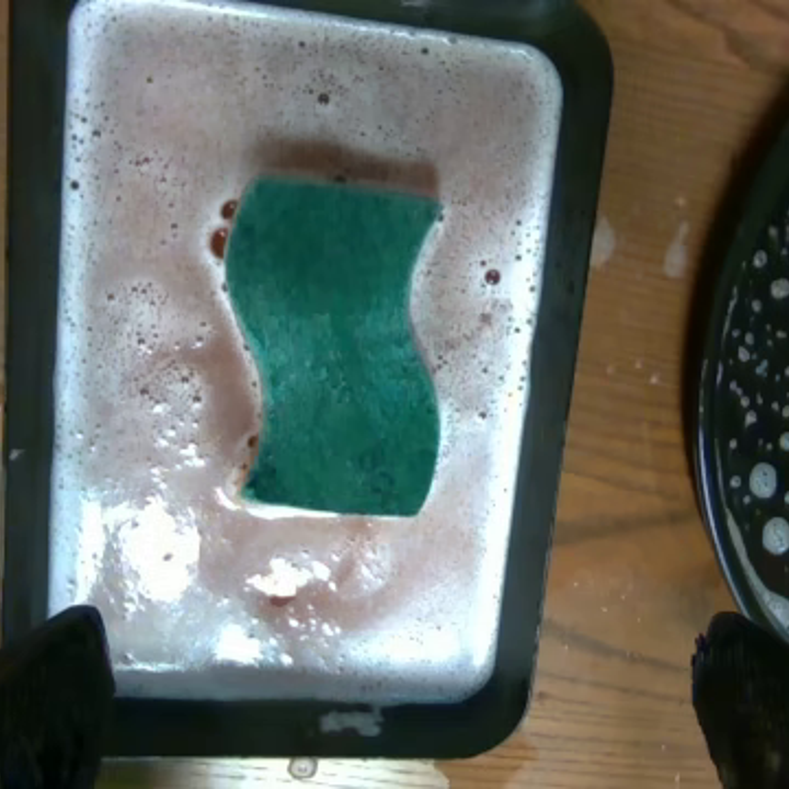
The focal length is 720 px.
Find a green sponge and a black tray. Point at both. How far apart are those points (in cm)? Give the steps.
Green sponge: at (327, 237), depth ≈ 23.9 cm
Black tray: at (158, 726), depth ≈ 26.4 cm
Gap in the image plane ≈ 18.8 cm
Depth gap = 26.4 - 23.9 = 2.5 cm
Straight-line distance = √(gap in the image plane² + depth gap²) = √(18.8² + 2.5²) = 19.0 cm
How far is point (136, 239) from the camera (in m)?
0.249
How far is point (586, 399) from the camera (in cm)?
29.3
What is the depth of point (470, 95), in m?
0.258
